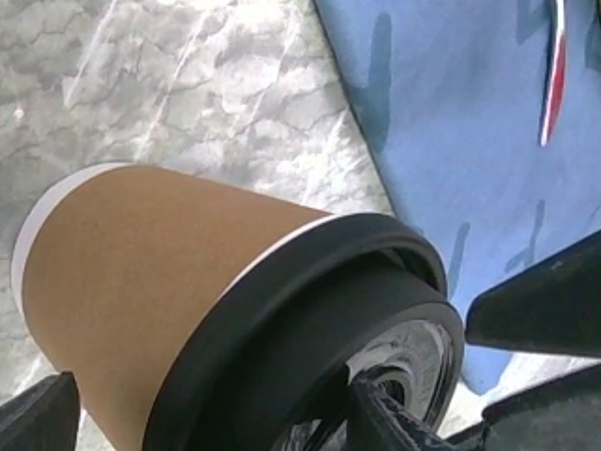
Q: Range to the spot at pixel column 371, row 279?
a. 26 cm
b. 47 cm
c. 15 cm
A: c.
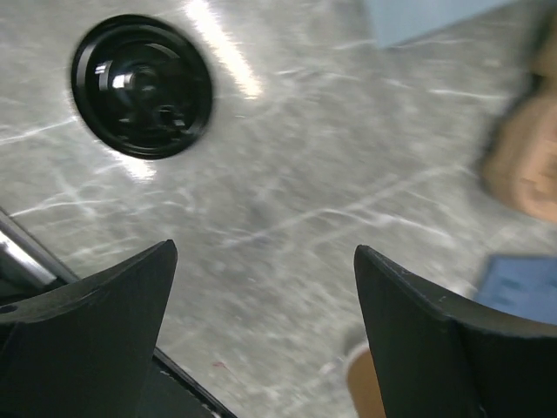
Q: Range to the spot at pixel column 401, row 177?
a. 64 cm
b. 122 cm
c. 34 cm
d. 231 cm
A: c.
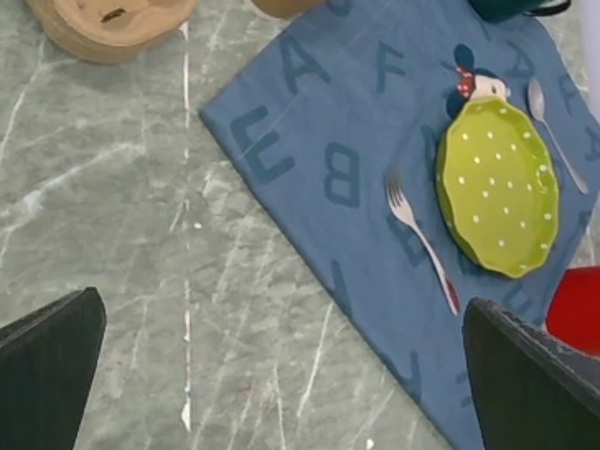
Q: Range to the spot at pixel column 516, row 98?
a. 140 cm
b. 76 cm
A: b.
